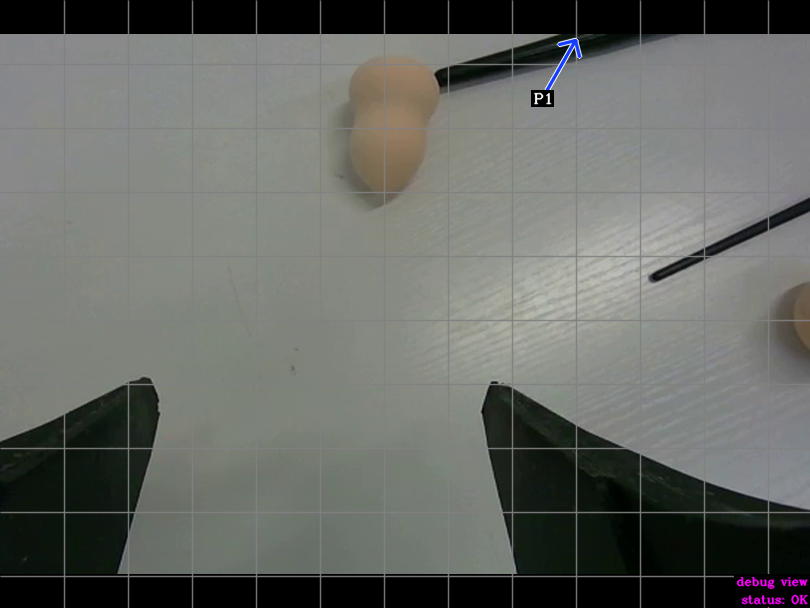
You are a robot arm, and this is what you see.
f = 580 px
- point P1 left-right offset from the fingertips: right by 115 mm
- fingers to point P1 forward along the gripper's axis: 188 mm
